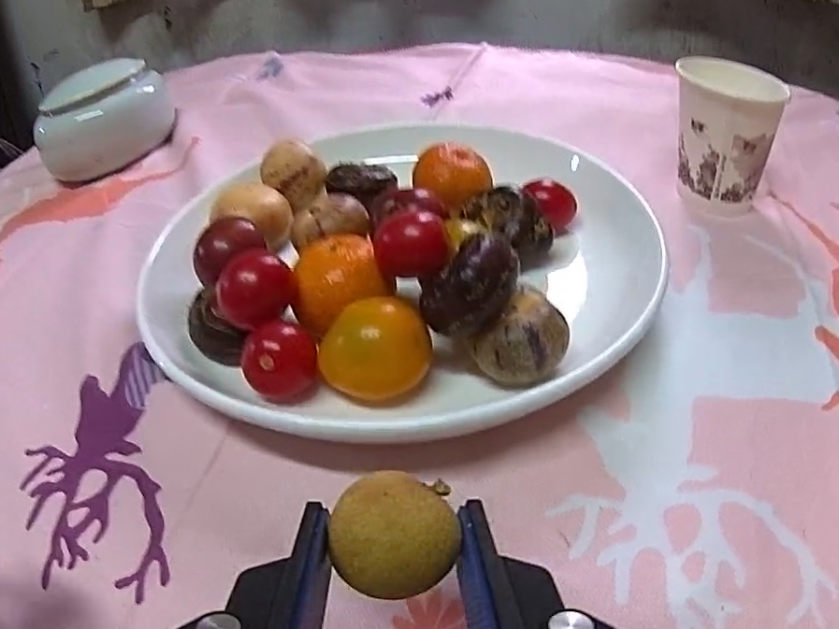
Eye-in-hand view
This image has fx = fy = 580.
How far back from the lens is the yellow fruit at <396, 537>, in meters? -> Approx. 0.10m.
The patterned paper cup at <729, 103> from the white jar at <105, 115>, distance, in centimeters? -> Approx. 46cm.
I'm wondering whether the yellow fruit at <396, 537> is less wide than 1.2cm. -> No.
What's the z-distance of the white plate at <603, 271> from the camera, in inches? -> Approx. 10in.
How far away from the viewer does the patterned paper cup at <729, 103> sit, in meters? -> Approx. 0.25m.
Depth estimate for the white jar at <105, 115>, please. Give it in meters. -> Approx. 0.41m.
